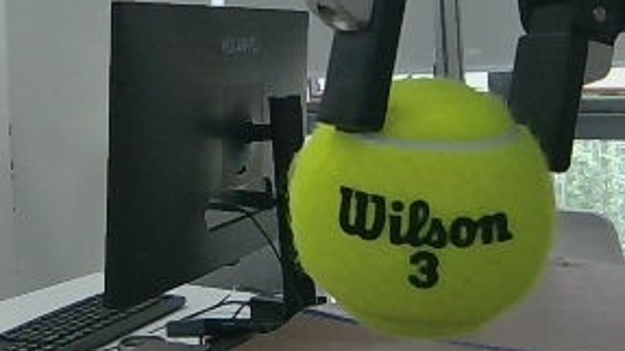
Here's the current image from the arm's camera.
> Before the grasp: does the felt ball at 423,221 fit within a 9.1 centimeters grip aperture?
Yes.
